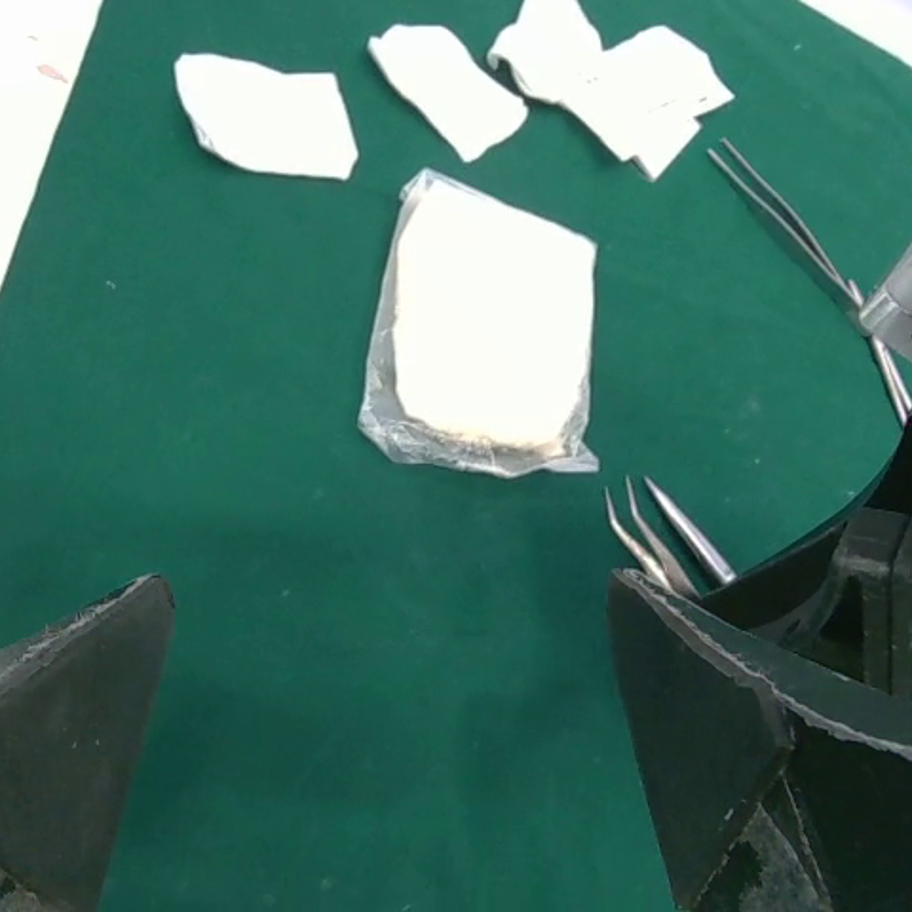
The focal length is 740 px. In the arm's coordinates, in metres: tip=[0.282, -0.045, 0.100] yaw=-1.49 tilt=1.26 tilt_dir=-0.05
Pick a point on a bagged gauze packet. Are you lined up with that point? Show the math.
Bagged gauze packet: pixel (485, 331)
Going straight down, the gripper lands at: (290, 647)
Offset right in the picture ~ 0.062 m
Offset up in the picture ~ 0.117 m
Picture right, in the arm's axes = (cos(yaw), sin(yaw)) = (cos(-1.49), sin(-1.49)) = (0.081, -0.997)
Picture up, in the arm's axes = (-sin(yaw), cos(yaw)) = (0.997, 0.081)
Move = offset right * picture right + offset up * picture up = 0.062 * (0.081, -0.997) + 0.117 * (0.997, 0.081) = (0.122, -0.052) m
Target = tip + move = (0.282, -0.045) + (0.122, -0.052) = (0.404, -0.097) m
Distance to move = sqrt(0.122**2 + (-0.052)**2) = 0.133 m
Lined up (within 0.02 m)? 0.133 >= 0.02, so no
